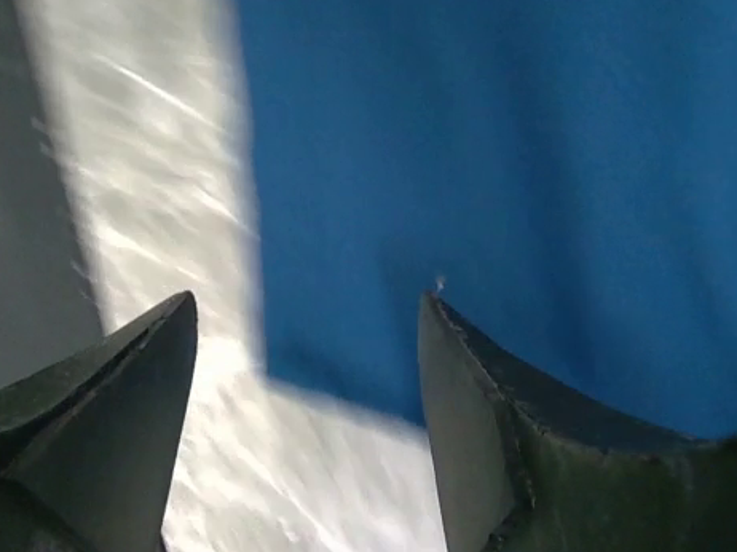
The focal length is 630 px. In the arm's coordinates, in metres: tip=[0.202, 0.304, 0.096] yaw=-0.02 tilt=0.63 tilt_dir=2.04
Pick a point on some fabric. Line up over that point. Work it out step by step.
Fabric: pixel (578, 139)
Where the gripper would land: (386, 217)
Offset right in the image ≈ 0.059 m
Offset up in the image ≈ 0.031 m
Image right, in the arm's axes = (cos(yaw), sin(yaw)) = (cos(-0.02), sin(-0.02)) = (1.000, -0.020)
Image up, in the arm's axes = (-sin(yaw), cos(yaw)) = (0.020, 1.000)
Move = offset right × image right + offset up × image up = 0.059 × (1.000, -0.020) + 0.031 × (0.020, 1.000) = (0.060, 0.030) m
New position = tip + move = (0.202, 0.304) + (0.060, 0.030) = (0.262, 0.334) m
Length of the move = √(0.060² + 0.030²) = 0.067 m
Lined up already (within 0.02 m)? 0.067 ≥ 0.02, so no
